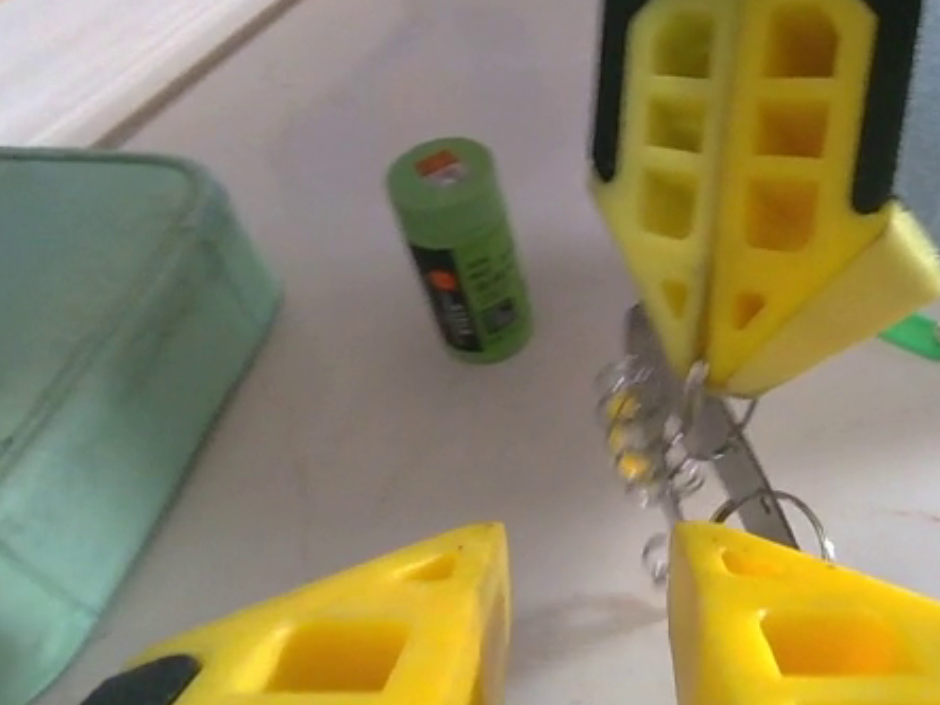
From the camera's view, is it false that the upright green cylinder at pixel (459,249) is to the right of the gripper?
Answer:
Yes
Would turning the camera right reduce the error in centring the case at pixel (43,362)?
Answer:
No
